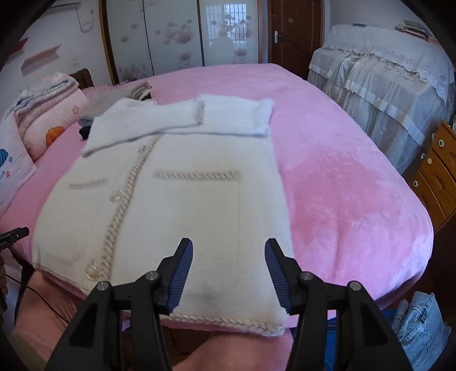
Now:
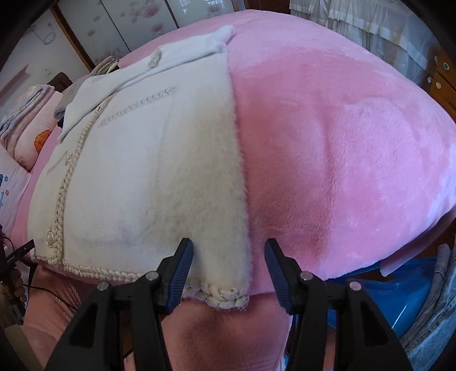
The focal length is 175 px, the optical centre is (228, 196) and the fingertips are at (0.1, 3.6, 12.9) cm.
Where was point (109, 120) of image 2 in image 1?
[169, 177]
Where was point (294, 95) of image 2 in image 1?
[323, 208]
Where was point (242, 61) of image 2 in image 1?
[287, 157]
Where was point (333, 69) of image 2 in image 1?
[349, 183]
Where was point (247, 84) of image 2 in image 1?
[294, 188]
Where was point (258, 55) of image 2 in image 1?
[299, 154]
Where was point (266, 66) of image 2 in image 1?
[305, 169]
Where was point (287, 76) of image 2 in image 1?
[320, 186]
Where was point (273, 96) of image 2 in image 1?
[311, 207]
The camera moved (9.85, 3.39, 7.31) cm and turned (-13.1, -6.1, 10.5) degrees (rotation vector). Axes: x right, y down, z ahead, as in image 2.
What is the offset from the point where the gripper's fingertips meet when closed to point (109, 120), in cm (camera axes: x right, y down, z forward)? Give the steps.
Match in image 1: (169, 177)
Lens distortion: too large to triangulate
Depth ≈ 21.1 cm
Right of the camera ≈ -18.8 cm
Down from the camera ≈ -12.0 cm
Offset = (right, down, depth) - fingertips = (-18.8, -12.0, 21.1) - (0.1, 3.6, 12.9) = (-18.9, -15.6, 8.2) cm
Between the fingers? no
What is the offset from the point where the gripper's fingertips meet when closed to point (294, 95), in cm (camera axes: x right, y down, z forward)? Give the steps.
Match in image 1: (323, 208)
Lens distortion: too large to triangulate
Depth ≈ 13.5 cm
Right of the camera ≈ 6.2 cm
Down from the camera ≈ -9.4 cm
Offset = (right, down, depth) - fingertips = (6.2, -9.4, 13.5) - (0.1, 3.6, 12.9) = (6.1, -13.0, 0.6) cm
Between the fingers? no
